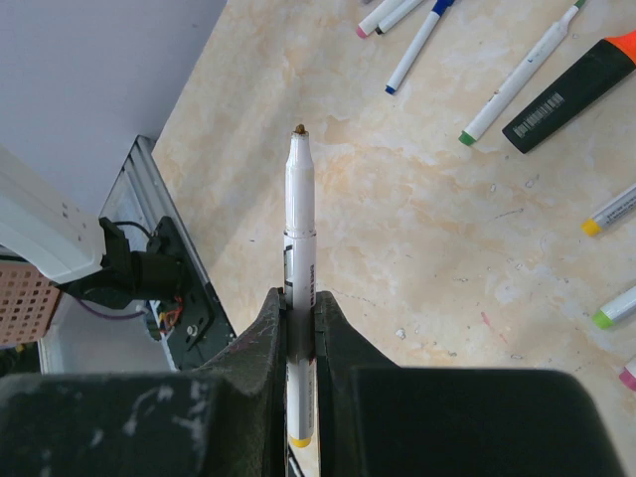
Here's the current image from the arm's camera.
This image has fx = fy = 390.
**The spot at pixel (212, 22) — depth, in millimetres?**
624 mm

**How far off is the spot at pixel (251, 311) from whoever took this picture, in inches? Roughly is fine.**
17 in

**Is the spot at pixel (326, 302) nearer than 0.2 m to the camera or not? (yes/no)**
yes

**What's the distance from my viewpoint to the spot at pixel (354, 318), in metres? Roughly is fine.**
0.34 m

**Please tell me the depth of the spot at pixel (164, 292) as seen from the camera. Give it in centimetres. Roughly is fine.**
49 cm

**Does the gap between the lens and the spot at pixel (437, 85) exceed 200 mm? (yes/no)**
yes

